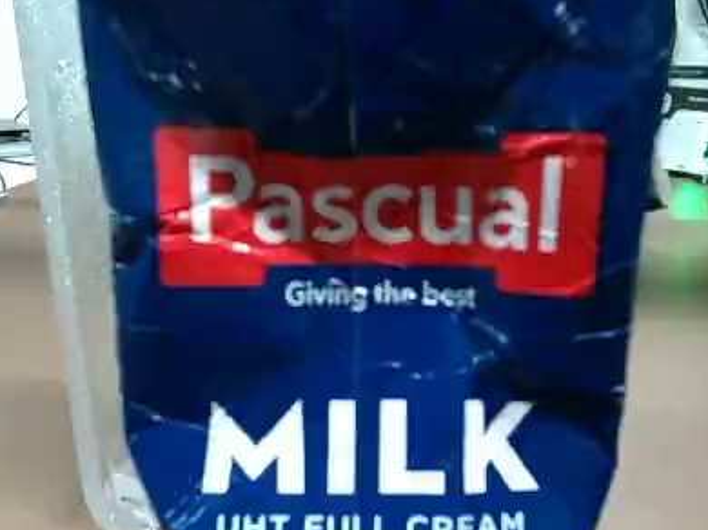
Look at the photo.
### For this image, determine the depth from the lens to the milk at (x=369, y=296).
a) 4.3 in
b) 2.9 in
b)

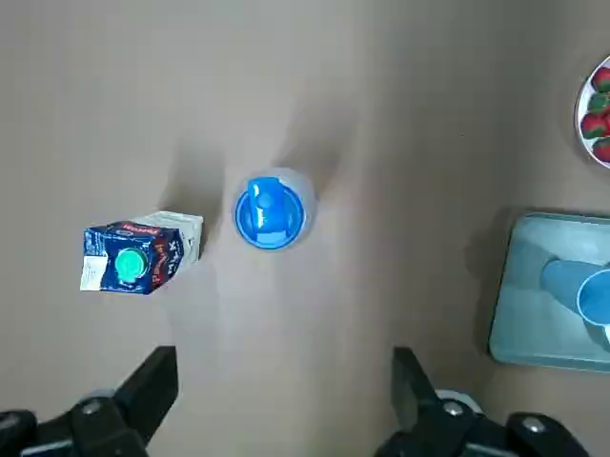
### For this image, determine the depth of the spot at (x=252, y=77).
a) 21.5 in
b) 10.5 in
a)

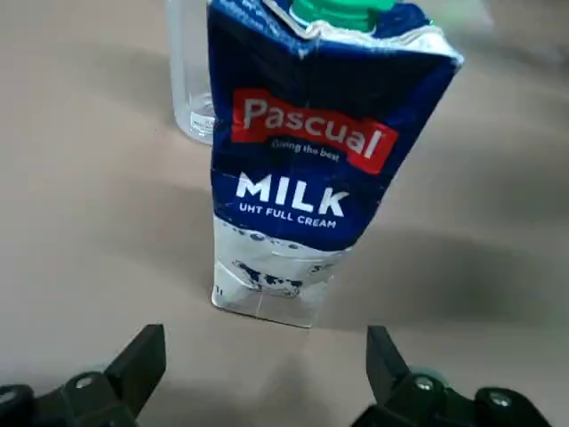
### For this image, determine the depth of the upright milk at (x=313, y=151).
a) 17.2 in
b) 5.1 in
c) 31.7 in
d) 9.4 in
b)

